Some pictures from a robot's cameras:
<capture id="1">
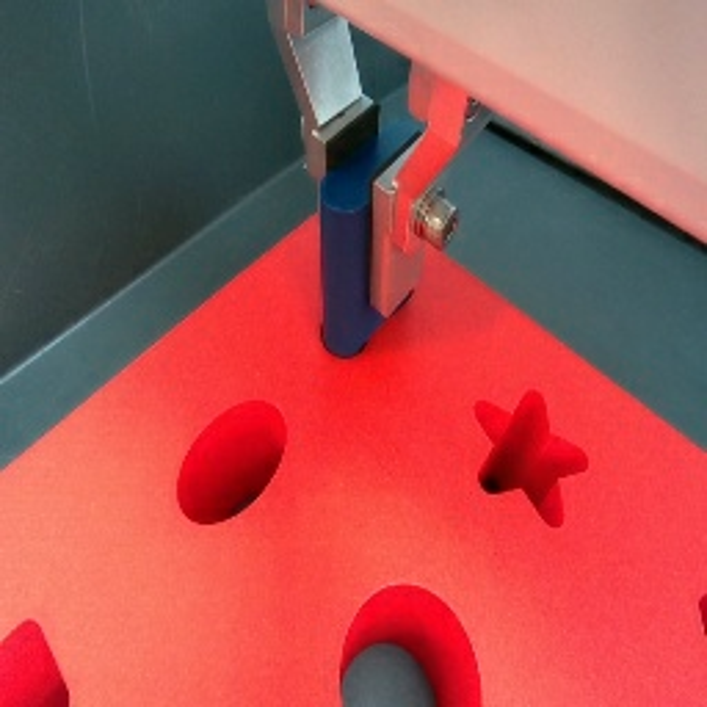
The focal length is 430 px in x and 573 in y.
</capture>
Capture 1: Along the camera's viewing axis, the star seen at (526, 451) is 0.158 meters out.
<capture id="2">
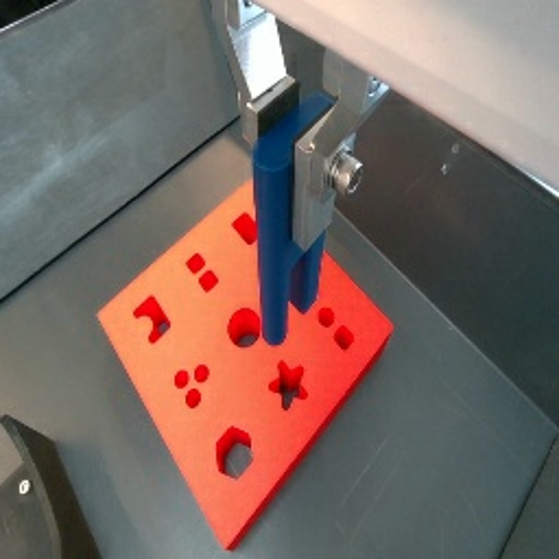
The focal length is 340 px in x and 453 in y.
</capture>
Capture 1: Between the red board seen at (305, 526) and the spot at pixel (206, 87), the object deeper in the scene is the spot at pixel (206, 87).
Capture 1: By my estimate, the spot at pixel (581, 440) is 0.142 meters from the camera.
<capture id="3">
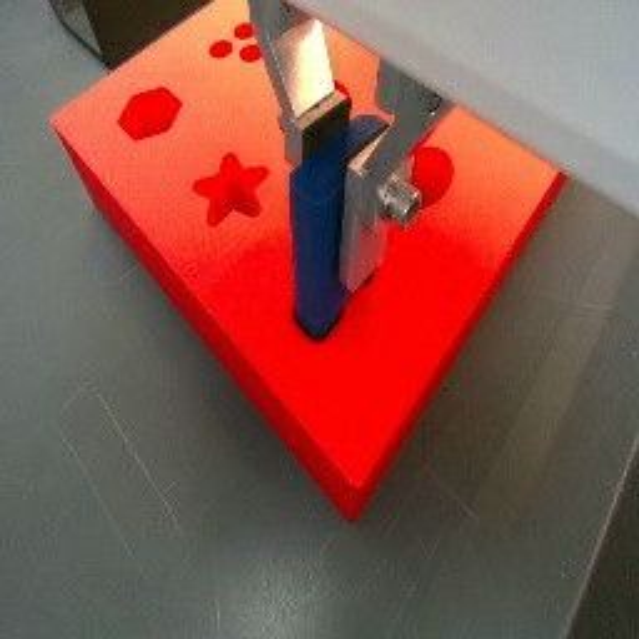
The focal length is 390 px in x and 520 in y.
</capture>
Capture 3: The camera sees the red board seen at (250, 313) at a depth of 0.163 meters.
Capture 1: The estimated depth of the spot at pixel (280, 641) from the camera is 0.110 meters.
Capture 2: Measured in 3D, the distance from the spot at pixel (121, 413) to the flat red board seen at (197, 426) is 0.113 meters.
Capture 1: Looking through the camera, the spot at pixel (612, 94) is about 0.061 meters away.
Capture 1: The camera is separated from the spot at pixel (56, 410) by 0.197 meters.
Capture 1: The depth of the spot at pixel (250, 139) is 0.268 meters.
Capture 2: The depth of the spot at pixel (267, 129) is 0.128 meters.
